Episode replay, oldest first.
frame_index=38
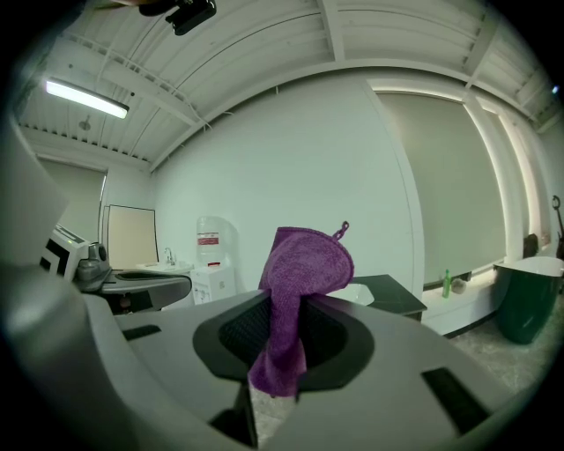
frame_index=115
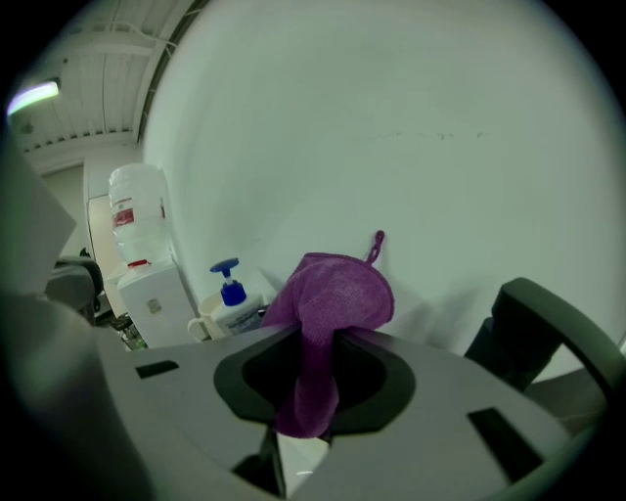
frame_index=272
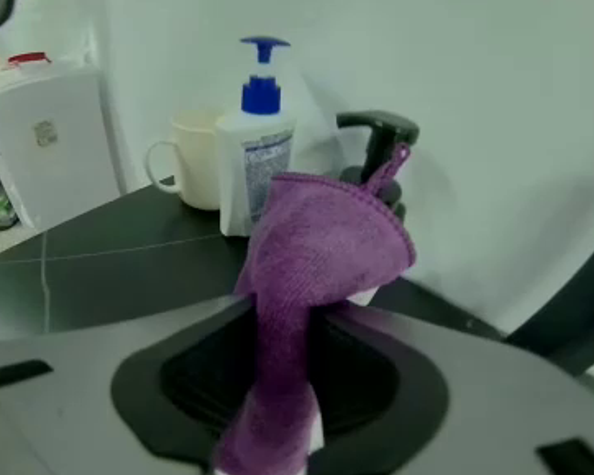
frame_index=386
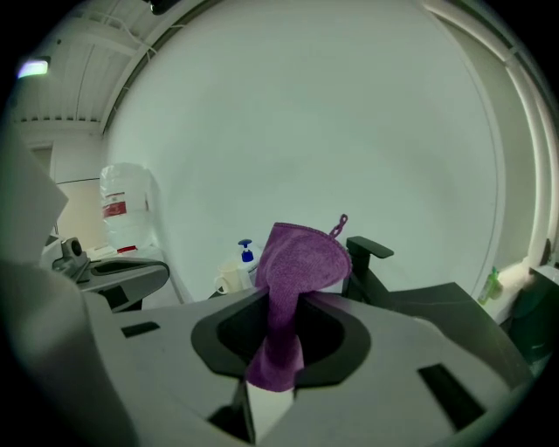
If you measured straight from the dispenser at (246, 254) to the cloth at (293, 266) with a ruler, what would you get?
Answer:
Around 0.271 metres, point to point.
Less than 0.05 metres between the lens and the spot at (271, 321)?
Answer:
Nope
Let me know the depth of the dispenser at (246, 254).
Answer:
0.344 metres from the camera.
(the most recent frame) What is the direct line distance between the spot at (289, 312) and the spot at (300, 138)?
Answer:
Roughly 0.341 metres in a straight line.
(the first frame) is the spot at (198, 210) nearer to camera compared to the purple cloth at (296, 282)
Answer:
Nope
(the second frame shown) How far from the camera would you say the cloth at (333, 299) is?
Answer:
0.092 metres from the camera.
